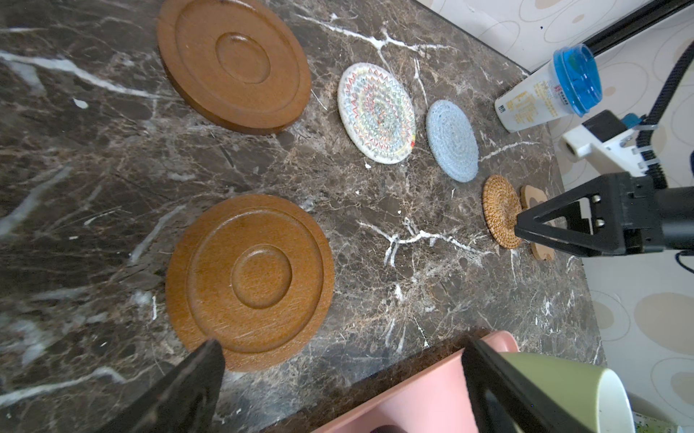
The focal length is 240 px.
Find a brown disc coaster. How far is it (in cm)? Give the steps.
Position in the image: (500, 197)
Edges: (496, 174), (509, 248)
Apparent span = sqrt((509 - 496)**2 + (248 - 174)**2) = 75 px
Physical span ~ 10.5 cm
Distance = focal length * physical span / apparent span = 240 * 10.5 / 75 = 33.6 cm
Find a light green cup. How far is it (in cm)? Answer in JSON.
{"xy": [584, 386], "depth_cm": 19.3}
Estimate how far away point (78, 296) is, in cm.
12.7
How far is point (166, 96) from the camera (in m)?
0.16
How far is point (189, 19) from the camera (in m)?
0.17
